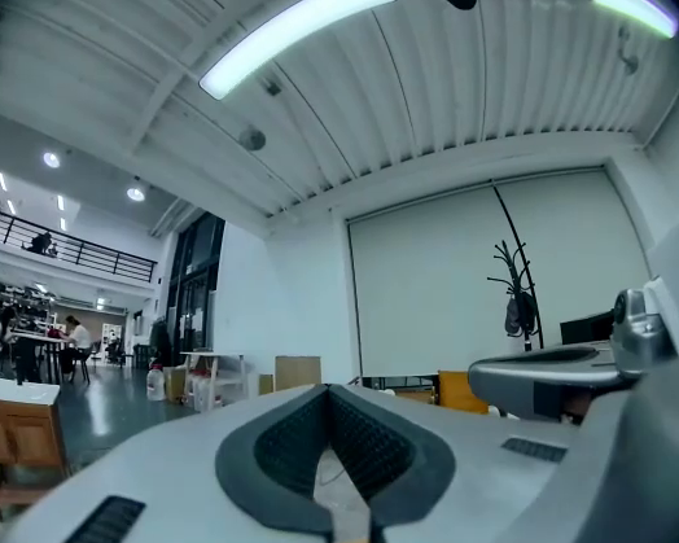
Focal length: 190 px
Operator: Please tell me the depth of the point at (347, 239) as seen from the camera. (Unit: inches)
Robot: 94.9 in
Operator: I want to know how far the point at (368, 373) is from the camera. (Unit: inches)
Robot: 73.2 in
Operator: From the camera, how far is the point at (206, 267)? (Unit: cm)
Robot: 390.0 cm
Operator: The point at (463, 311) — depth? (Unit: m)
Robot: 1.674 m
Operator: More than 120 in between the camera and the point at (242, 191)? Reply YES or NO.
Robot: NO
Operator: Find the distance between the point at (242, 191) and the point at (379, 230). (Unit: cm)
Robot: 171.7 cm
